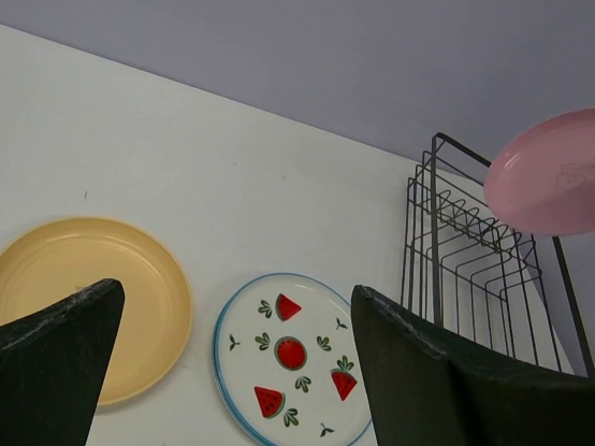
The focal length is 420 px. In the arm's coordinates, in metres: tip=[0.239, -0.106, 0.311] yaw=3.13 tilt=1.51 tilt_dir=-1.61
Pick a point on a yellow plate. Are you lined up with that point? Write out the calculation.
Yellow plate: at (66, 255)
Spot straight below the gripper: (102, 443)
Gap right in the image ≈ -0.074 m
Gap up in the image ≈ 0.176 m
Image right, in the arm's axes = (cos(yaw), sin(yaw)) = (cos(3.13), sin(3.13)) = (-1.000, 0.012)
Image up, in the arm's axes = (-sin(yaw), cos(yaw)) = (-0.012, -1.000)
Move = gap right · image right + gap up · image up = -0.074 · (-1.000, 0.012) + 0.176 · (-0.012, -1.000) = (0.072, -0.177) m
Target = tip + move = (0.239, -0.106) + (0.072, -0.177) = (0.311, -0.283) m
Length of the move = √(0.072² + (-0.177)²) = 0.191 m
Lined up (within 0.02 m)? 0.191 ≥ 0.02, so no
